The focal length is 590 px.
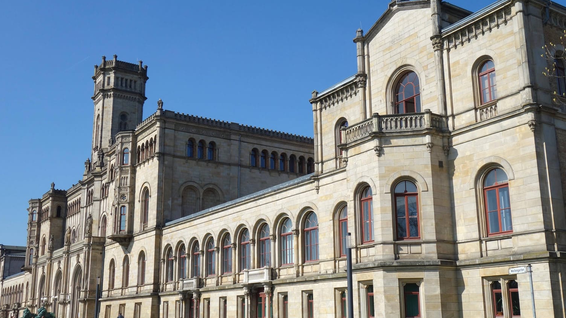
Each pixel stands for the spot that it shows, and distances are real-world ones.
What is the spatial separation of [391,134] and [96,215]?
51.2 metres

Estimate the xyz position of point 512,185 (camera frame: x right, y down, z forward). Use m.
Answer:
(9.91, 1.13, 25.74)

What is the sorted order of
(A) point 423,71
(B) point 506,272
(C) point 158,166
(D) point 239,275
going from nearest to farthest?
1. (B) point 506,272
2. (A) point 423,71
3. (D) point 239,275
4. (C) point 158,166

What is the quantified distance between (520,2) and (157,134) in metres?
37.2

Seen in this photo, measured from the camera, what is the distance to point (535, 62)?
2640 centimetres

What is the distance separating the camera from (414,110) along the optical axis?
31.7 m

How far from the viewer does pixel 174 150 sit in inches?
2213

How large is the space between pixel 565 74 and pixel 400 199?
31.9 feet

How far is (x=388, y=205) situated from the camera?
28005mm

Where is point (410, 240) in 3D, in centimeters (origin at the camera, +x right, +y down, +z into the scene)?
(598, 381, 2779)

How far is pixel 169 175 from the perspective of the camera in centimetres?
5559

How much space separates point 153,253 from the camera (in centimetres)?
5420

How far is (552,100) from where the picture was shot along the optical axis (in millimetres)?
26555

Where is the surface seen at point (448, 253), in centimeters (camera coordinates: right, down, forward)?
(769, 441, 2769)

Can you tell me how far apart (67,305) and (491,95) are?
207ft

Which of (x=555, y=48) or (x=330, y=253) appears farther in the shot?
(x=330, y=253)

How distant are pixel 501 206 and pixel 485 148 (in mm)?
2782

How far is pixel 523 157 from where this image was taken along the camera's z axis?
83.4 feet

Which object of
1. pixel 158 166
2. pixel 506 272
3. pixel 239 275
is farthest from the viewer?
pixel 158 166

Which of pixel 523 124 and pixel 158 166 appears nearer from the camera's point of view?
pixel 523 124

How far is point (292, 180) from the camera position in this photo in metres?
38.5

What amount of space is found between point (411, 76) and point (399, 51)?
5.03 ft

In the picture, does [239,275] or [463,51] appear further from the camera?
[239,275]
